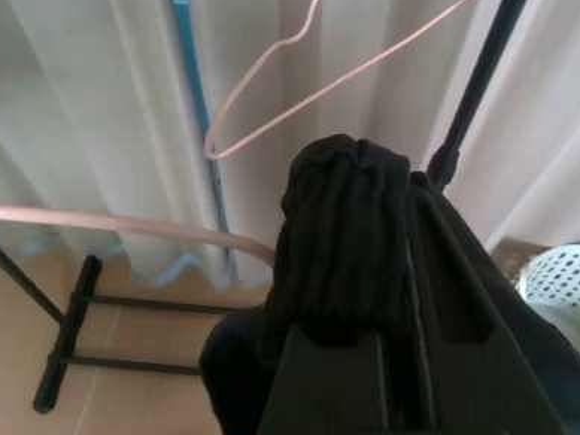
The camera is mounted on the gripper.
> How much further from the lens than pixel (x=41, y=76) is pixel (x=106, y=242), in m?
0.53
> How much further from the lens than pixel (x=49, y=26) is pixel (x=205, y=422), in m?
0.49
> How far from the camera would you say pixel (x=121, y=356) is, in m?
1.30
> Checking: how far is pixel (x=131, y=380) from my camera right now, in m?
1.27
